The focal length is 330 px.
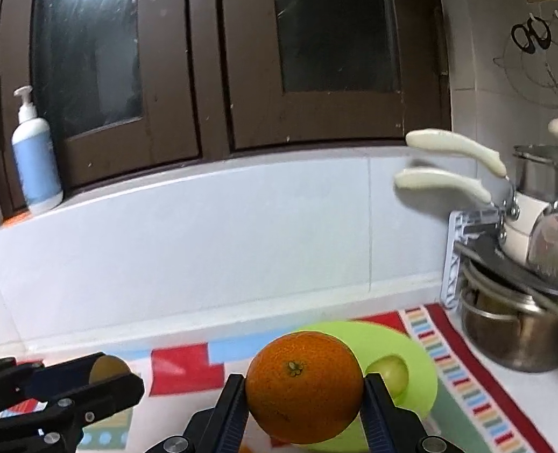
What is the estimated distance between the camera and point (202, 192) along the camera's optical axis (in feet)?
1.35

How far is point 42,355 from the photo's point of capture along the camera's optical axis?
0.41 m

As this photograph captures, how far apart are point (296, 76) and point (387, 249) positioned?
11.35 inches

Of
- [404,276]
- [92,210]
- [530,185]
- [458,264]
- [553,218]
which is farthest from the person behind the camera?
[404,276]

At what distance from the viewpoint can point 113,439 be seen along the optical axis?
295mm

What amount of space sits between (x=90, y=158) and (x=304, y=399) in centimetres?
48.0

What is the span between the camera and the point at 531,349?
0.30 meters

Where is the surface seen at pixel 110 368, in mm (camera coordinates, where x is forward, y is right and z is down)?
(155, -96, 74)

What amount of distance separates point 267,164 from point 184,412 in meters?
0.32

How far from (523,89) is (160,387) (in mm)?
677

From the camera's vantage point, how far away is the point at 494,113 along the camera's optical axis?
422mm

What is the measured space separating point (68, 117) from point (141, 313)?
32.7 cm

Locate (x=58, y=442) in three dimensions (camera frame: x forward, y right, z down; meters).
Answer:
(0.077, -0.079, 0.068)

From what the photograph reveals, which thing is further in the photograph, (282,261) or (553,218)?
(282,261)

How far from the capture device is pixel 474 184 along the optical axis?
363 mm

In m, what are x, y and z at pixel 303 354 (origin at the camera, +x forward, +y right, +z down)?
(0.100, 0.008, 0.041)

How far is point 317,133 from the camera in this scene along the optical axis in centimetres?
47.5

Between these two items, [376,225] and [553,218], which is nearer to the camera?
[553,218]

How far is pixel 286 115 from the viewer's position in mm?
462

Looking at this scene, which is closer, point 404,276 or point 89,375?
point 89,375

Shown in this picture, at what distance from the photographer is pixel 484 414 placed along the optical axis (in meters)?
0.27

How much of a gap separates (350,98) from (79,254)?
0.45 m

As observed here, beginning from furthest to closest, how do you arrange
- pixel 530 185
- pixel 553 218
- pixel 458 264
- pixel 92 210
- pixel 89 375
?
1. pixel 458 264
2. pixel 92 210
3. pixel 530 185
4. pixel 553 218
5. pixel 89 375
